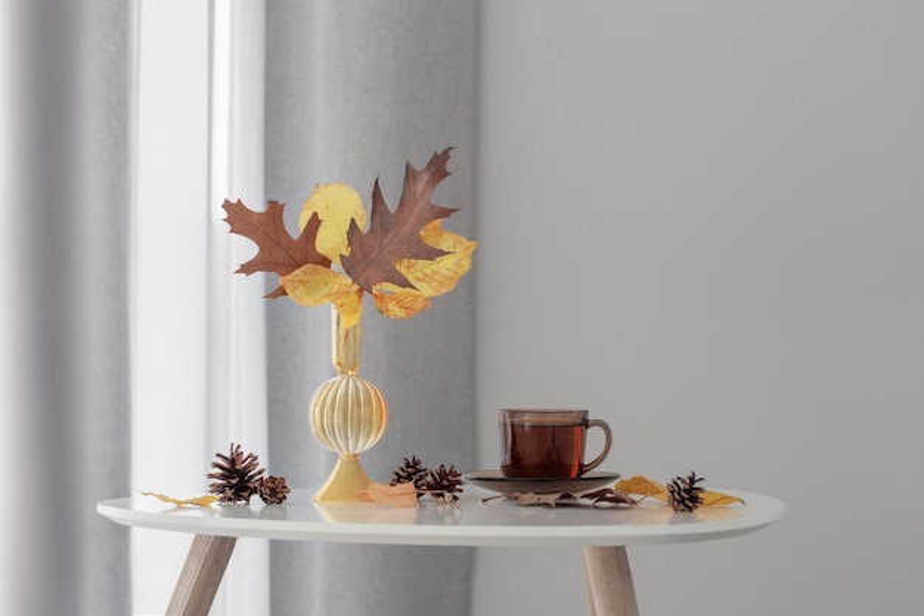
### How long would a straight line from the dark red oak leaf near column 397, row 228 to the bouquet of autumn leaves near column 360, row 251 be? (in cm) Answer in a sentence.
Going straight from the dark red oak leaf near column 397, row 228 to the bouquet of autumn leaves near column 360, row 251 covers 4.1 centimeters.

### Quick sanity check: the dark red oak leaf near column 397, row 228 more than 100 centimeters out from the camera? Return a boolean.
true

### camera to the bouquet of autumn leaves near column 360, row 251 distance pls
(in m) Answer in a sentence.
The bouquet of autumn leaves near column 360, row 251 is at a depth of 1.659 meters.

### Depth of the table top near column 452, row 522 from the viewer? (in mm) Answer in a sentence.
From where the picture was taken, the table top near column 452, row 522 is about 1473 millimeters away.

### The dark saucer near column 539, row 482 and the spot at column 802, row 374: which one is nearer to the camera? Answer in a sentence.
Of the dark saucer near column 539, row 482 and the spot at column 802, row 374, the lower depth value goes to the dark saucer near column 539, row 482.

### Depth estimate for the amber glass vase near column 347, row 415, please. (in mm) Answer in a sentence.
The amber glass vase near column 347, row 415 appears at a camera distance of 1669 millimeters.

